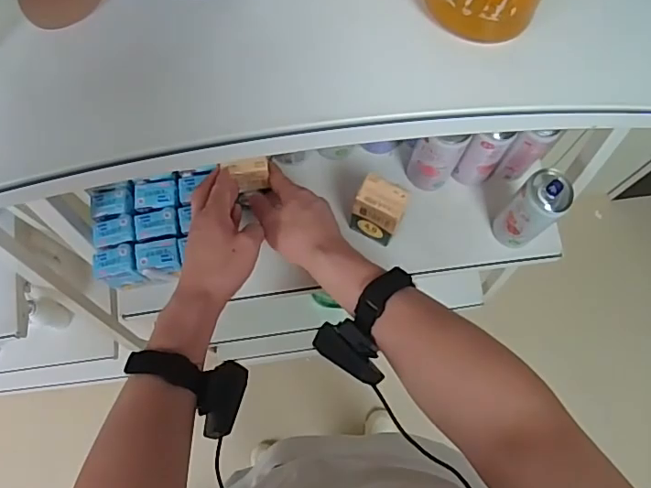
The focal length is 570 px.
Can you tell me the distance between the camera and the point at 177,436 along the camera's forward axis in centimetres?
44.1

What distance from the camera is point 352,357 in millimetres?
496

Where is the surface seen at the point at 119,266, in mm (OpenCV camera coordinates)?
(-235, 22, 620)

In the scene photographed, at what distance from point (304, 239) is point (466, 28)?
0.933 feet

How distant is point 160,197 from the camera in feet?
2.109

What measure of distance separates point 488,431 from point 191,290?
0.286 m

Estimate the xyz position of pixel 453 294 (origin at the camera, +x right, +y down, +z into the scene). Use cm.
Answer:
(25.8, 9.9, 111.9)

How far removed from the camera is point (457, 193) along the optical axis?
0.739 m

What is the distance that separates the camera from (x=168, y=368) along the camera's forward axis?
1.522 ft

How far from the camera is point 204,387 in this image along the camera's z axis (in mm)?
490

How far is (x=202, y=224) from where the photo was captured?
21.54 inches

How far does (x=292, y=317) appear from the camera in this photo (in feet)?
4.513

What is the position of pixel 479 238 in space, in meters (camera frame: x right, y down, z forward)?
(0.200, -0.010, 0.718)

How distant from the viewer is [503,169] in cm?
71.8
